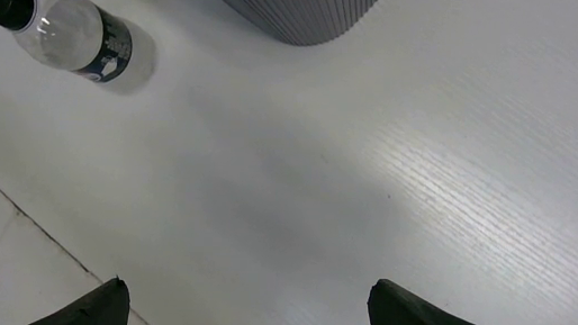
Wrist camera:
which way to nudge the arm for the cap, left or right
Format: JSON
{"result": "left"}

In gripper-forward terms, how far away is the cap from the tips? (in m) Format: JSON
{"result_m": 0.202}

